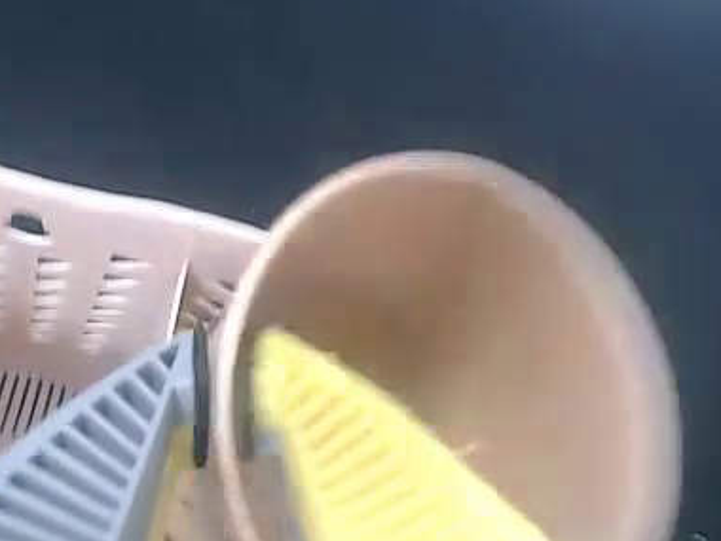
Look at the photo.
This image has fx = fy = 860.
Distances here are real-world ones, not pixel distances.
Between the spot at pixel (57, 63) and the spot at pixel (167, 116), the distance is 0.05 metres.
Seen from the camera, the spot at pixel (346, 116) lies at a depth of 0.38 metres.
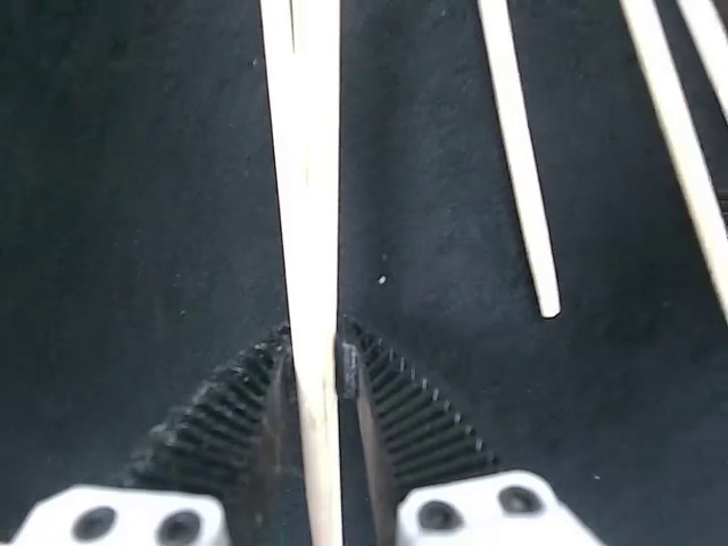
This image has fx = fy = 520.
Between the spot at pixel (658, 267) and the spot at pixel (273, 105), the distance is 0.12 metres.
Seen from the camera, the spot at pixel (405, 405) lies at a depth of 0.10 metres.
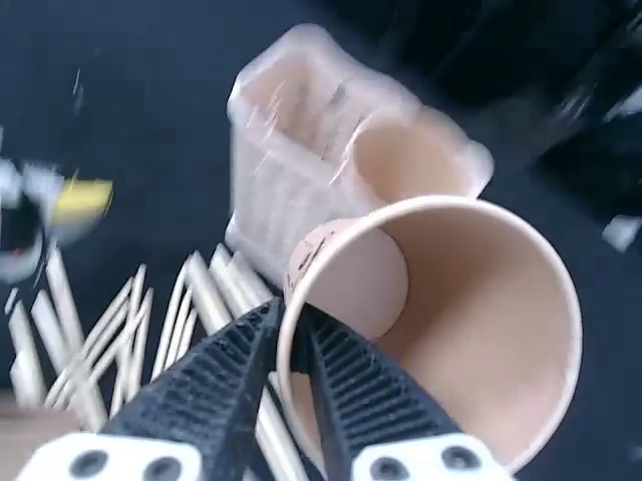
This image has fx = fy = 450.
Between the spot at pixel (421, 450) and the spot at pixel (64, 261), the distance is 0.33 metres.
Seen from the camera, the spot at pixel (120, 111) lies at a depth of 0.40 metres.
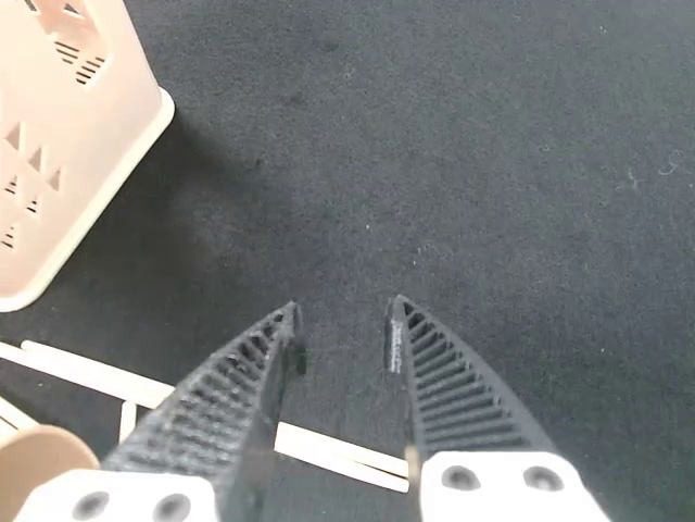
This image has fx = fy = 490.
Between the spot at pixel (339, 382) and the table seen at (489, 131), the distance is 0.15 metres.
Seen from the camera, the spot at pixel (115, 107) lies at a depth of 0.22 metres.
